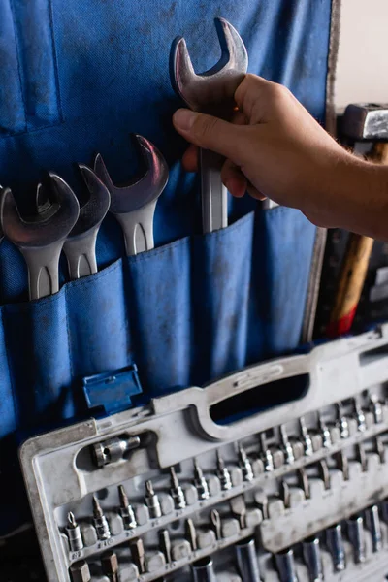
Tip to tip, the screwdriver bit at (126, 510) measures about 4 cm.
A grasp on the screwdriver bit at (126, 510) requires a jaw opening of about 1 cm.
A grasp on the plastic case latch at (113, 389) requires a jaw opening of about 4 cm.
